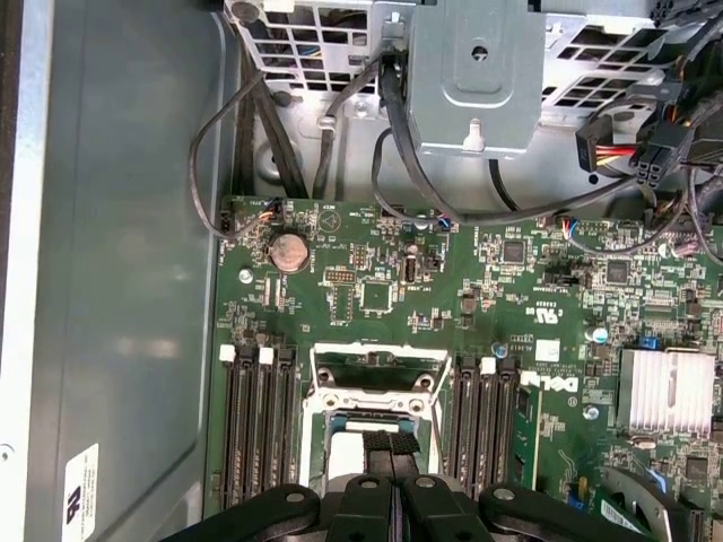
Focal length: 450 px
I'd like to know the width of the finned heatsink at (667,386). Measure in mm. Around 47 millimeters, I'd say.
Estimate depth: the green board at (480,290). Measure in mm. The depth is 246 millimeters.
